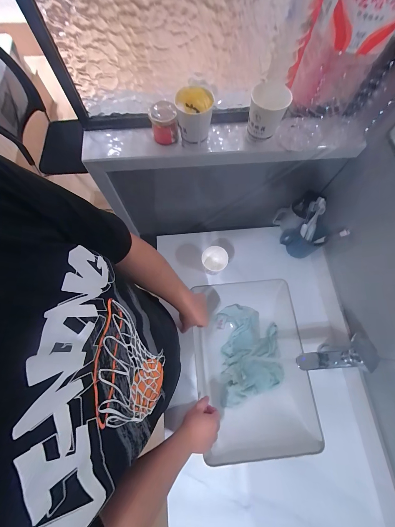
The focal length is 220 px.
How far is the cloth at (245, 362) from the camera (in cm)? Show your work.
Edges: (233, 304), (241, 403)
True span ~ 32.5 cm
Span in the image = sqrt((241 - 233)**2 + (403 - 304)**2) = 99 px
Distance from the camera = focal length * true span / span in the image = 220 * 32.5 / 99 = 72.2 cm
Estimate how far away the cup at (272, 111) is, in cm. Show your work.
Edges: (281, 82), (251, 138)
True span ~ 12.0 cm
Span in the image = sqrt((281 - 251)**2 + (138 - 82)**2) = 64 px
Distance from the camera = focal length * true span / span in the image = 220 * 12.0 / 64 = 41.2 cm
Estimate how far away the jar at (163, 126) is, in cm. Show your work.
Edges: (159, 101), (170, 145)
True span ~ 9.2 cm
Span in the image = sqrt((170 - 159)**2 + (145 - 101)**2) = 45 px
Distance from the camera = focal length * true span / span in the image = 220 * 9.2 / 45 = 45.0 cm
